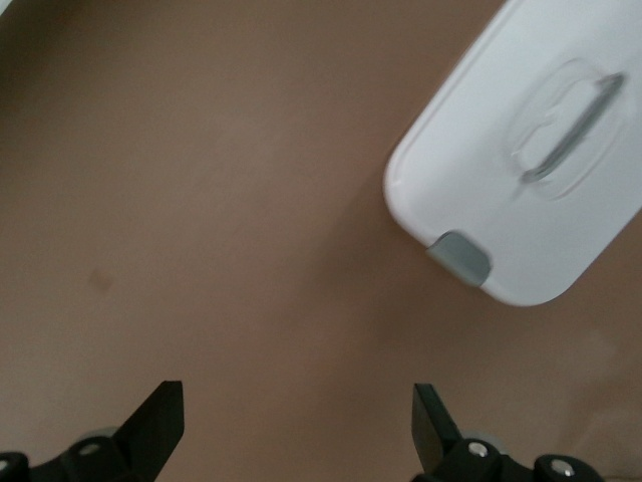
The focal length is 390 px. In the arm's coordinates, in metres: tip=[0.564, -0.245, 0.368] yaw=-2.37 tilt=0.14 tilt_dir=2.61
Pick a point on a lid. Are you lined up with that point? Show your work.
Lid: at (532, 162)
Spot straight below the gripper: (306, 232)
Gap right in the picture ≈ 0.224 m
Gap up in the picture ≈ 0.090 m
Picture right, in the arm's axes = (cos(yaw), sin(yaw)) = (cos(-2.37), sin(-2.37)) = (-0.717, -0.697)
Picture up, in the arm's axes = (-sin(yaw), cos(yaw)) = (0.697, -0.717)
Move = gap right × picture right + gap up × picture up = 0.224 × (-0.717, -0.697) + 0.090 × (0.697, -0.717) = (-0.098, -0.221) m
New position = tip + move = (0.564, -0.245) + (-0.098, -0.221) = (0.466, -0.466) m
Length of the move = √((-0.098)² + (-0.221)²) = 0.242 m
Lined up (within 0.02 m)? 0.242 ≥ 0.02, so no
